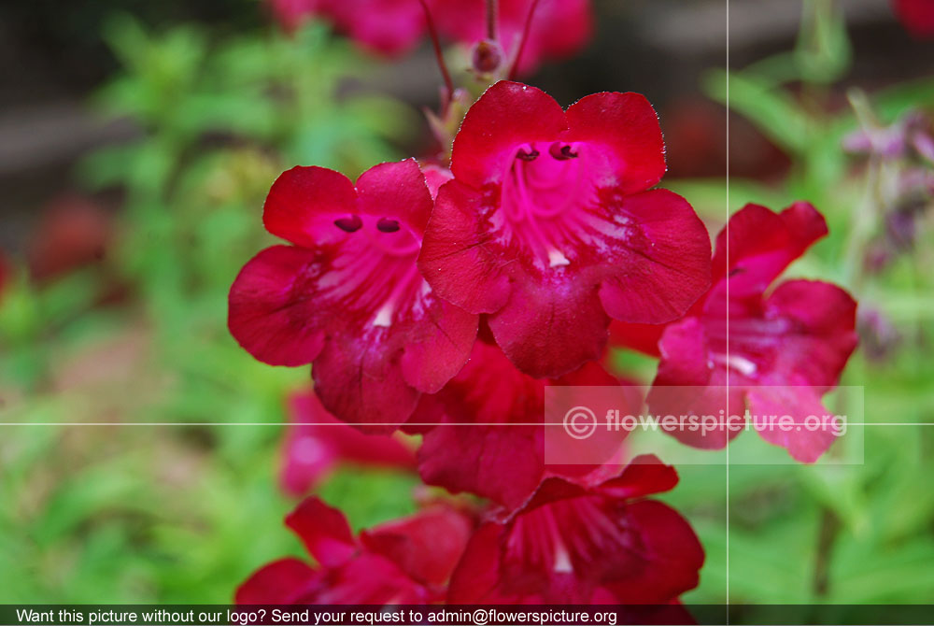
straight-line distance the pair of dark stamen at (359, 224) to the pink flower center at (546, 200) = 0.029 m
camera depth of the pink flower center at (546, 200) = 0.185 m
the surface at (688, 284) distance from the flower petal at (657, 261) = 0.006 m
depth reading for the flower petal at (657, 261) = 0.171 m
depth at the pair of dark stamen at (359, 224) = 0.177 m
